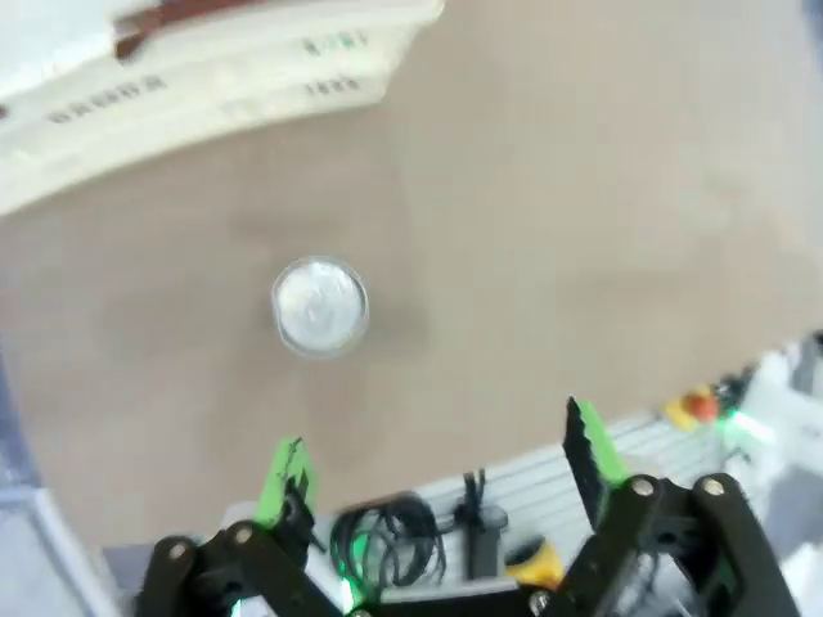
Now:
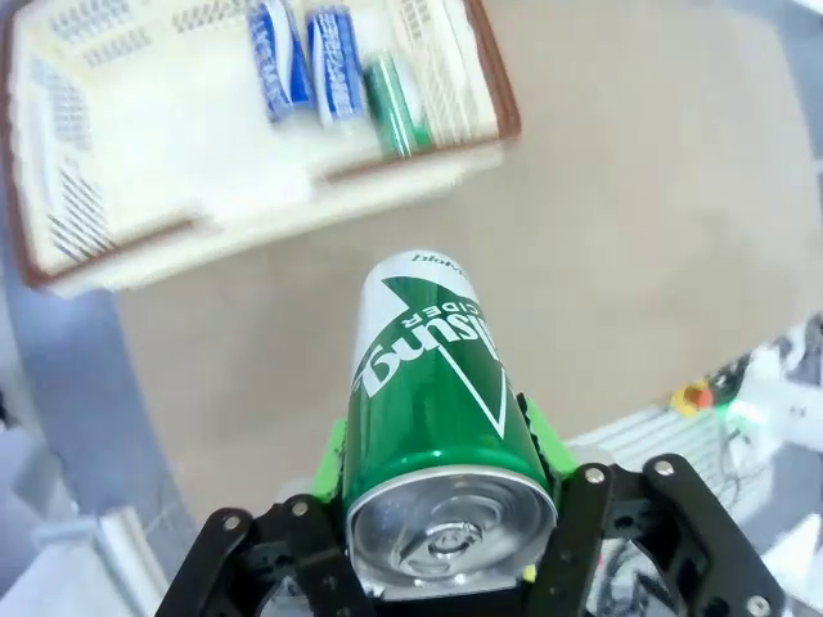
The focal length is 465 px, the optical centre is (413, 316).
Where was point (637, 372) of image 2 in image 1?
[630, 371]
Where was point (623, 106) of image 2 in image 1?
[627, 39]
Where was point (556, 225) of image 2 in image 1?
[534, 171]
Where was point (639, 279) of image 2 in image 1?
[640, 252]
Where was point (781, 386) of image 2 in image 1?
[791, 399]
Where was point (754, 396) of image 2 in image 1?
[760, 409]
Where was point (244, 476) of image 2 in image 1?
[120, 467]
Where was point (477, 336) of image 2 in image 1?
moved
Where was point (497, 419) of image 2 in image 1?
moved
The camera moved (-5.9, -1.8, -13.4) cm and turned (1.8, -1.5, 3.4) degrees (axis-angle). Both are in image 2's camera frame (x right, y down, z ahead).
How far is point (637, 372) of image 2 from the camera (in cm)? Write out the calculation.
Same point in image 1: (630, 371)
Lens distortion: too large to triangulate
Depth by eye ≈ 58.9 cm
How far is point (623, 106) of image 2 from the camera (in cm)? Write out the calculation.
Same point in image 1: (627, 39)
Lens distortion: too large to triangulate
Depth by eye ≈ 54.5 cm
